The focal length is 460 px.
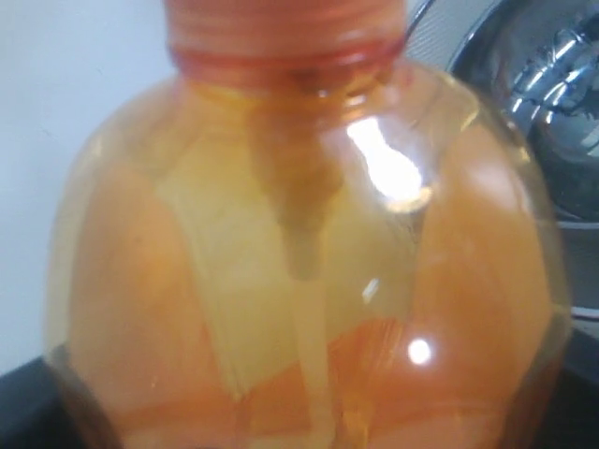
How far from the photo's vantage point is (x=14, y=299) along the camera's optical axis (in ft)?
1.346

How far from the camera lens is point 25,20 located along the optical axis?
32.0cm

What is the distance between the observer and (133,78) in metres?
0.368

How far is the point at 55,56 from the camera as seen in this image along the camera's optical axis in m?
0.338

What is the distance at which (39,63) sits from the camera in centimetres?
33.6

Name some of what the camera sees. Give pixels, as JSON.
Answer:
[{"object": "translucent bottle", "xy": [299, 263]}]

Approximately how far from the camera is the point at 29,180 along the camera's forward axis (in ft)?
1.214

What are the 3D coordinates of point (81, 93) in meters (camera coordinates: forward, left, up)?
(0.357, 0.166, 0.085)

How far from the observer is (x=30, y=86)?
1.117 ft

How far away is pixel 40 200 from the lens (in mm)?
381
